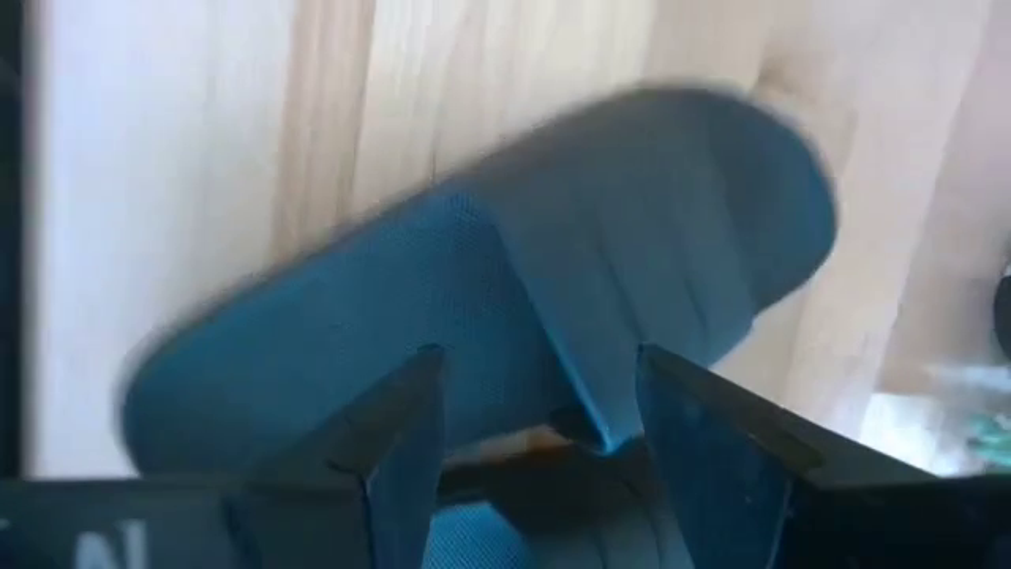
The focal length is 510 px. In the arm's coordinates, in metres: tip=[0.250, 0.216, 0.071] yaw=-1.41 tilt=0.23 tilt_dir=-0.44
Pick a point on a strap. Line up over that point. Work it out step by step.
Strap: at (608, 285)
Spot straight below the gripper: (516, 313)
Gap right in the picture ≈ 0.020 m
Gap up in the picture ≈ 0.014 m
Picture right, in the arm's axes = (cos(yaw), sin(yaw)) = (cos(-1.41), sin(-1.41)) = (0.160, -0.987)
Picture up, in the arm's axes = (-sin(yaw), cos(yaw)) = (0.987, 0.160)
Move = gap right · picture right + gap up · picture up = 0.020 · (0.160, -0.987) + 0.014 · (0.987, 0.160) = (0.017, -0.018) m
Target = tip + move = (0.250, 0.216) + (0.017, -0.018) = (0.267, 0.198) m
Distance to move = √(0.017² + (-0.018)²) = 0.025 m
Lined up already (within 0.02 m)? 0.025 ≥ 0.02, so no
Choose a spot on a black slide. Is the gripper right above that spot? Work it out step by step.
Black slide: at (476, 285)
Spot straight below the gripper: (516, 313)
Gap right in the picture ≈ -0.013 m
Gap up in the picture ≈ 0.009 m
Picture right, in the arm's axes = (cos(yaw), sin(yaw)) = (cos(-1.41), sin(-1.41)) = (0.160, -0.987)
Picture up, in the arm's axes = (-sin(yaw), cos(yaw)) = (0.987, 0.160)
Move = gap right · picture right + gap up · picture up = -0.013 · (0.160, -0.987) + 0.009 · (0.987, 0.160) = (0.007, 0.014) m
Target = tip + move = (0.250, 0.216) + (0.007, 0.014) = (0.257, 0.230) m
Distance to move = √(0.007² + 0.014²) = 0.016 m
Lined up (within 0.02 m)? 0.016 < 0.02, so yes
